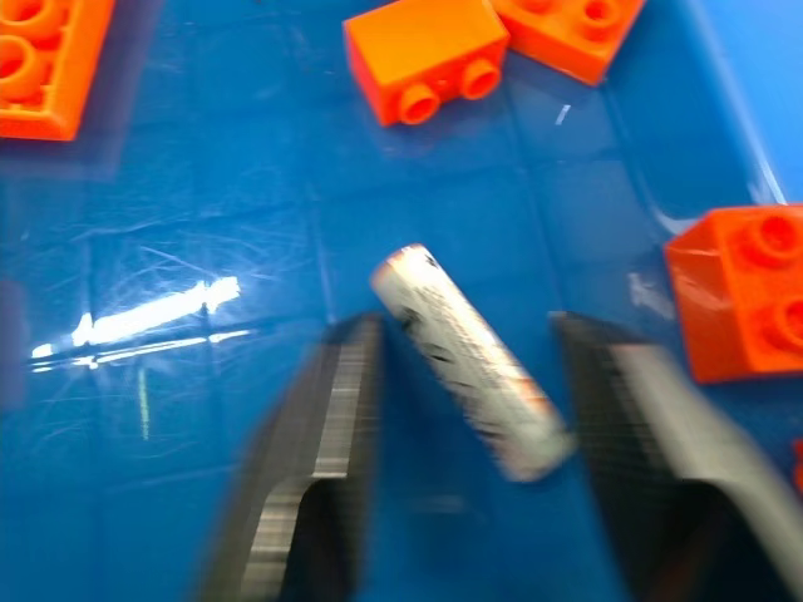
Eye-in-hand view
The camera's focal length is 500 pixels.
1. Along its longest axis, how long is the battery? Use a full sentence.
Measured along its longest side, the battery is about 5 centimetres.
2. What depth does the camera see the battery at? Use a full sentence.
The battery lies at roughly 9 centimetres from the camera.
